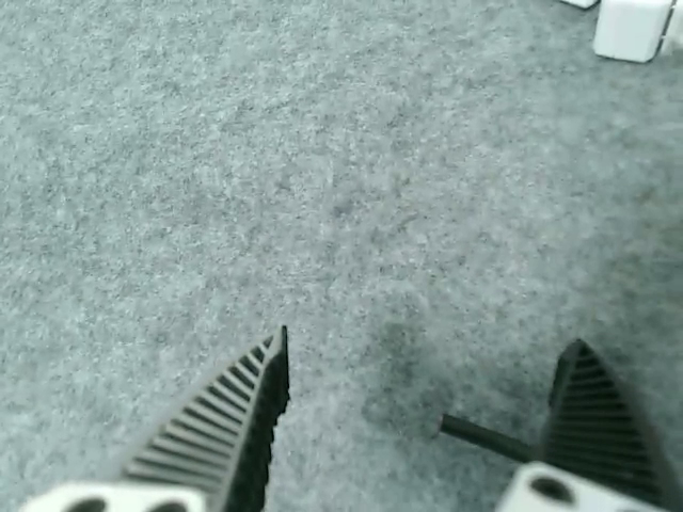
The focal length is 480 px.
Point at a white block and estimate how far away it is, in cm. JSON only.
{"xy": [630, 21], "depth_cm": 14.3}
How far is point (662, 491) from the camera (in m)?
0.07
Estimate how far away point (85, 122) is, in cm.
19.0
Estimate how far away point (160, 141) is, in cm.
18.0
